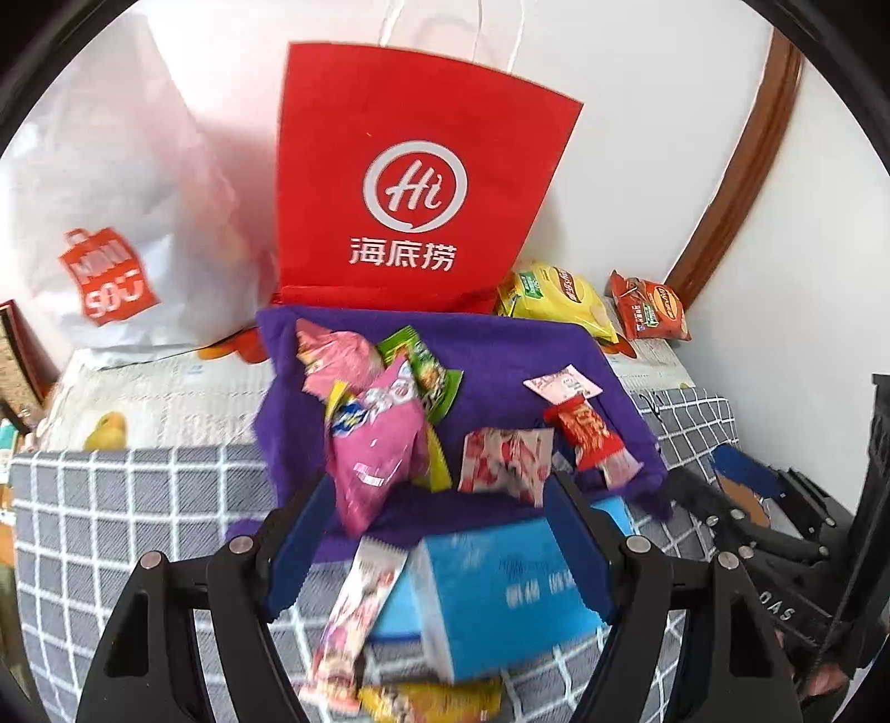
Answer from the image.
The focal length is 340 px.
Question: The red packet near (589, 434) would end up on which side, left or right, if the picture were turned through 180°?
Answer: Left.

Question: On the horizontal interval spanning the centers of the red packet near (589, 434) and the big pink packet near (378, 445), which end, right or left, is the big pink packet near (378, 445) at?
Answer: Left.

